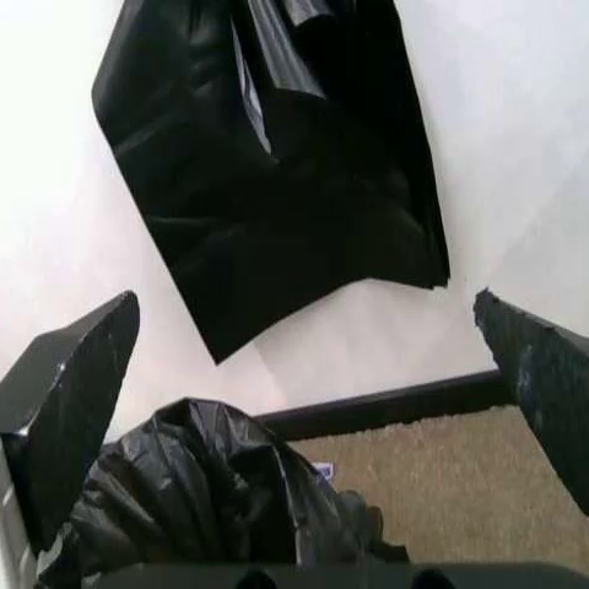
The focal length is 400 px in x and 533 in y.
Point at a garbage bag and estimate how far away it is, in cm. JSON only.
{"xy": [320, 189], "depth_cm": 40.9}
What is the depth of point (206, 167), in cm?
41.3
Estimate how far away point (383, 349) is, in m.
0.560
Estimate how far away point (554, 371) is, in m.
0.091
